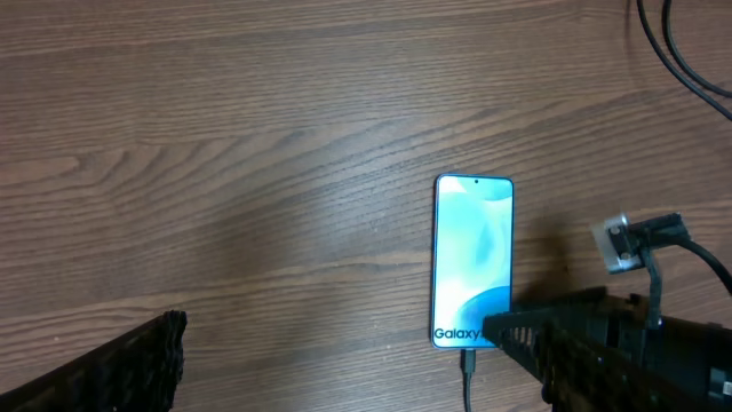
Tell me the width of the phone at pixel (474, 198) in the real world. (Unit: centimetres) Tell me briefly.
Answer: 7.5 centimetres, roughly.
Estimate the camera's range to the phone at pixel (474, 198). (Unit: centimetres) Tell me briefly.
Answer: Approximately 34.0 centimetres.
What is the longest measurement of the phone at pixel (474, 198) in centimetres? Tell me briefly.
Answer: Roughly 15.7 centimetres.
